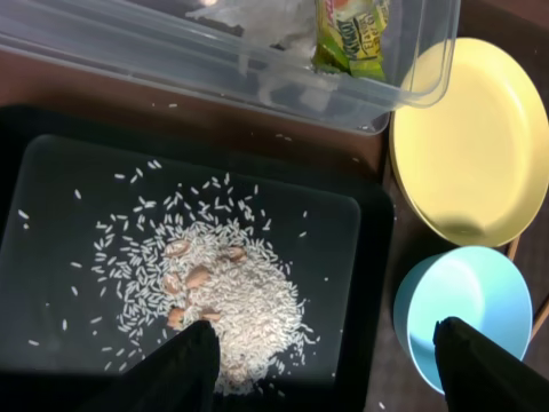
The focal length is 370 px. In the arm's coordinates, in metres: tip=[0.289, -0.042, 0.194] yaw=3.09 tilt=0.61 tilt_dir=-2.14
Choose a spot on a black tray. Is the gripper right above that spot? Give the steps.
Black tray: at (41, 153)
Where the gripper would land: (237, 267)
Gap right in the image ~ -0.130 m
Gap up in the image ~ 0.078 m
Image right, in the arm's axes = (cos(yaw), sin(yaw)) = (cos(3.09), sin(3.09)) = (-0.999, 0.052)
Image up, in the arm's axes = (-sin(yaw), cos(yaw)) = (-0.052, -0.999)
Move = gap right * image right + gap up * image up = -0.130 * (-0.999, 0.052) + 0.078 * (-0.052, -0.999) = (0.126, -0.085) m
Goal = tip + move = (0.289, -0.042) + (0.126, -0.085) = (0.415, -0.127) m
Distance to move = sqrt(0.126**2 + (-0.085)**2) = 0.152 m
Lined up (within 0.02 m)? 0.152 >= 0.02, so no
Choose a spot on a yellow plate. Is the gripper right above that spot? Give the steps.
Yellow plate: at (471, 143)
Where the gripper would land: (237, 267)
Gap right in the image ~ 0.216 m
Gap up in the image ~ 0.111 m
Image right, in the arm's axes = (cos(yaw), sin(yaw)) = (cos(3.09), sin(3.09)) = (-0.999, 0.052)
Image up, in the arm's axes = (-sin(yaw), cos(yaw)) = (-0.052, -0.999)
Move = gap right * image right + gap up * image up = 0.216 * (-0.999, 0.052) + 0.111 * (-0.052, -0.999) = (-0.222, -0.100) m
Goal = tip + move = (0.289, -0.042) + (-0.222, -0.100) = (0.067, -0.142) m
Distance to move = sqrt((-0.222)**2 + (-0.100)**2) = 0.243 m
Lined up (within 0.02 m)? 0.243 >= 0.02, so no
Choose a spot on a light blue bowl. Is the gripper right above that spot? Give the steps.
Light blue bowl: at (463, 284)
Where the gripper would land: (237, 267)
Gap right in the image ~ 0.199 m
Gap up in the image ~ -0.020 m
Image right, in the arm's axes = (cos(yaw), sin(yaw)) = (cos(3.09), sin(3.09)) = (-0.999, 0.052)
Image up, in the arm's axes = (-sin(yaw), cos(yaw)) = (-0.052, -0.999)
Move = gap right * image right + gap up * image up = 0.199 * (-0.999, 0.052) + (-0.020) * (-0.052, -0.999) = (-0.198, 0.030) m
Goal = tip + move = (0.289, -0.042) + (-0.198, 0.030) = (0.091, -0.012) m
Distance to move = sqrt((-0.198)**2 + 0.030**2) = 0.200 m
Lined up (within 0.02 m)? 0.200 >= 0.02, so no
